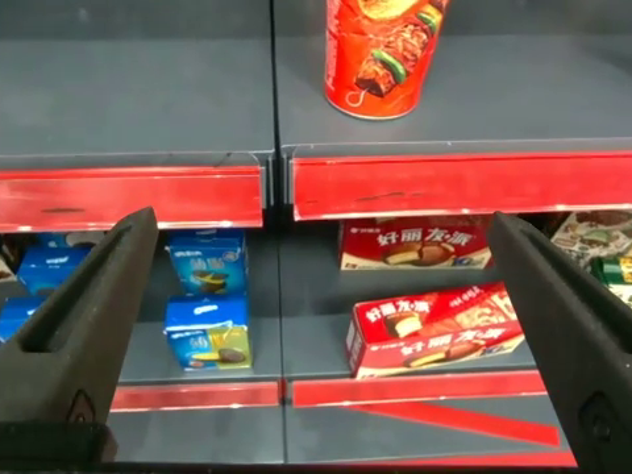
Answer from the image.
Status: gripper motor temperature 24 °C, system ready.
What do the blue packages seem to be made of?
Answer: Thin cardboard
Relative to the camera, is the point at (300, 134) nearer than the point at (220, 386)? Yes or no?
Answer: Yes
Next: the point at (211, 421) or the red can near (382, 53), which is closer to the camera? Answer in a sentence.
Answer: Of the red can near (382, 53) and the point at (211, 421), the one nearer the lens is the red can near (382, 53).
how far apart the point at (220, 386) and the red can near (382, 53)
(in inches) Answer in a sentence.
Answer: The direct distance between the point at (220, 386) and the red can near (382, 53) works out to 20.0 inches.
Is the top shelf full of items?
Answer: No, most of the top shelf is empty.
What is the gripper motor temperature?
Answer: The gripper motor temperature is 24 °C.
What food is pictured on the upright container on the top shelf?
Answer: Skewered meat and vegetables
